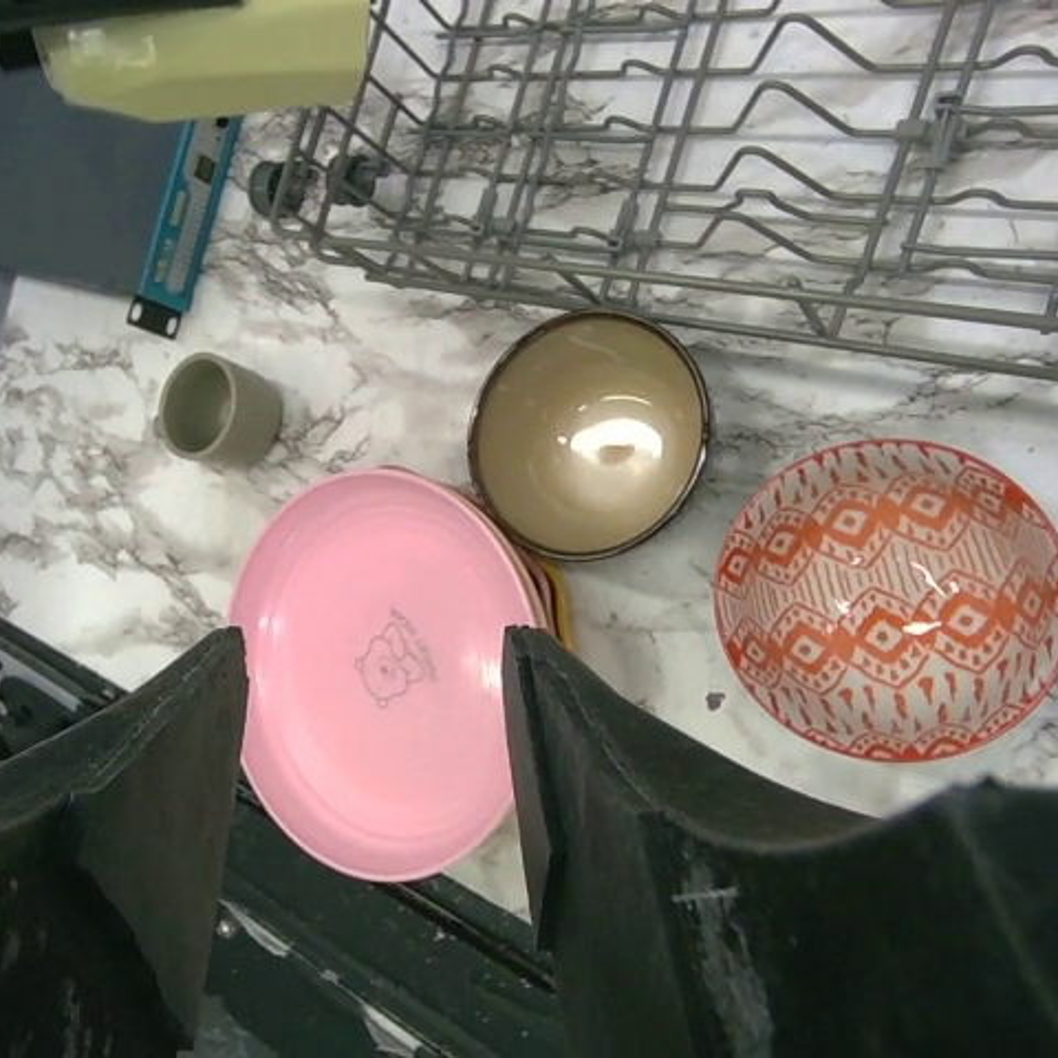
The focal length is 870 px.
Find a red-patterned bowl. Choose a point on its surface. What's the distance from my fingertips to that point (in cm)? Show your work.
Where the fingertips would meet: at (378, 648), depth ≈ 14.9 cm
Red-patterned bowl: at (898, 594), depth ≈ 35.2 cm
Forward = object depth − fingertip depth = 35.2 − 14.9 = 20.3 cm
Right of the fingertips ≈ 20.5 cm
Down from the fingertips ≈ 0.5 cm
Straight-line distance = √(forward² + right² + down²) = √(20.3² + 20.5² + 0.5²) = 28.9 cm
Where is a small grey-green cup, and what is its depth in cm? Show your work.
Position in the image: (225, 391)
Opposite edges: (164, 391), (273, 438)
Apparent span = √((273 − 164)² + (438 − 391)²) = 119 px
True span ≈ 7.5 cm
Distance = focal length × true span ÷ apparent span = 870 × 7.5 ÷ 119 = 54.8 cm
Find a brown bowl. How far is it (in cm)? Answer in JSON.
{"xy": [589, 424], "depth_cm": 42.7}
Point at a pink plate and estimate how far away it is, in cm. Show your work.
Position in the image: (378, 596)
Opposite edges: (348, 874), (401, 472)
Apparent span = √((401 − 348)² + (874 − 472)²) = 405 px
True span ≈ 19.8 cm
Distance = focal length × true span ÷ apparent span = 870 × 19.8 ÷ 405 = 42.5 cm
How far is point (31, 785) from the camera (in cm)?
8.4
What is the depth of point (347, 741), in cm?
45.3
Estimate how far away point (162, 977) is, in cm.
9.8
